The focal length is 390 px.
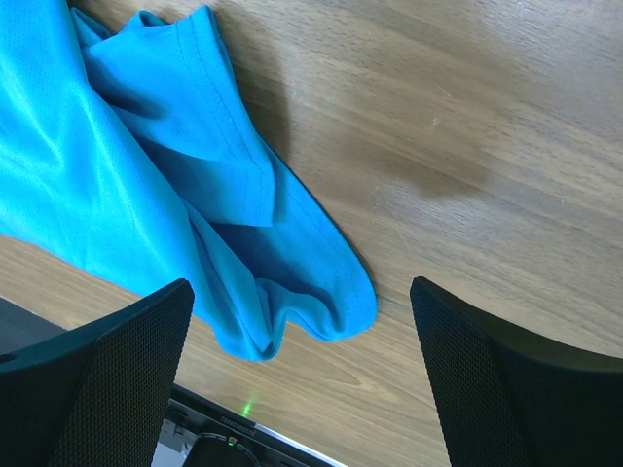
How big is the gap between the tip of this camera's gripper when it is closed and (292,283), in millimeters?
82

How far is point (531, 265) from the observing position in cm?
18.3

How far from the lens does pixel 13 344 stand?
39.0cm

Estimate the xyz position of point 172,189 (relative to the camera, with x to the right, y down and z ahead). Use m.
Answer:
(-0.067, -0.022, 0.183)

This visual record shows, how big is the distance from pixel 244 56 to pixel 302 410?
26.1 centimetres

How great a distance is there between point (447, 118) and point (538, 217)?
2.42 inches

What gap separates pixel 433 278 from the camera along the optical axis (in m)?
0.20

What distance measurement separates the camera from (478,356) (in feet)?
0.30

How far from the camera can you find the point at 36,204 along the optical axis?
0.715 ft

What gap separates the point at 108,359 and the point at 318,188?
12.6 cm

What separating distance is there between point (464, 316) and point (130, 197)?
0.15 metres

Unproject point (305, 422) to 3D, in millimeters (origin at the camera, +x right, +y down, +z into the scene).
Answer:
(-7, 154, 317)

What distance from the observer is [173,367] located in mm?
130

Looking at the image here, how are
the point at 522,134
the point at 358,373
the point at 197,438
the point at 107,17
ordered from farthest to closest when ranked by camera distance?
the point at 197,438 > the point at 358,373 > the point at 107,17 > the point at 522,134

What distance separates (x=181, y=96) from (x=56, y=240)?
0.414 ft

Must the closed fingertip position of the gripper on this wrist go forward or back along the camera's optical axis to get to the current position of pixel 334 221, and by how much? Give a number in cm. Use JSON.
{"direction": "forward", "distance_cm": 5.2}

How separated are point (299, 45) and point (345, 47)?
0.063 ft

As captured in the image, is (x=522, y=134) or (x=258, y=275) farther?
(x=258, y=275)

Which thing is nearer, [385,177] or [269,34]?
[269,34]

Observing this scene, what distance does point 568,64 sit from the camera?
0.14 m

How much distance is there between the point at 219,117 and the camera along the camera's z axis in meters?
0.17

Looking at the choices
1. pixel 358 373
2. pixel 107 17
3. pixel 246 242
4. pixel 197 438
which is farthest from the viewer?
pixel 197 438

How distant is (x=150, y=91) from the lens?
169mm

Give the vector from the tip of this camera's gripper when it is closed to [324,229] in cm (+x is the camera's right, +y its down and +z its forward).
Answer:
(1.1, -2.3, 5.4)

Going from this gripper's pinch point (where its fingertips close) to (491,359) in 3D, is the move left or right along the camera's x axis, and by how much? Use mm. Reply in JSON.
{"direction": "right", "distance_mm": 44}

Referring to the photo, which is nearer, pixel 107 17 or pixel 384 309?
pixel 107 17

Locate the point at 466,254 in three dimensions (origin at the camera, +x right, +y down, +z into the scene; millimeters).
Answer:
(76, 9, 190)
